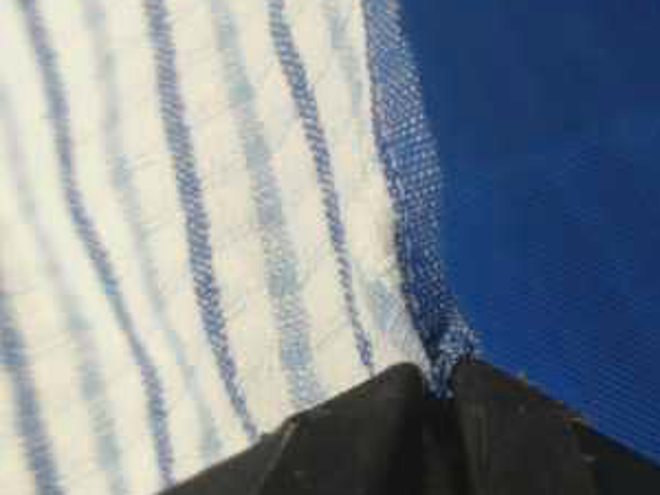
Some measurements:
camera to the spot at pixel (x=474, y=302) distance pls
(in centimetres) 26.9 centimetres.
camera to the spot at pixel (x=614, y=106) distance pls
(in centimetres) 28.8 centimetres.
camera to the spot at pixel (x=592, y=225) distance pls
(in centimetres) 27.6 centimetres.
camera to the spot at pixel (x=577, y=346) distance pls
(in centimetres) 26.4 centimetres.
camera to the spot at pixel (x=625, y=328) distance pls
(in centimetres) 26.4 centimetres.
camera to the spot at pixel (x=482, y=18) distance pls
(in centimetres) 29.9 centimetres.
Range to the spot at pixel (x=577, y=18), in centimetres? 29.7 centimetres.
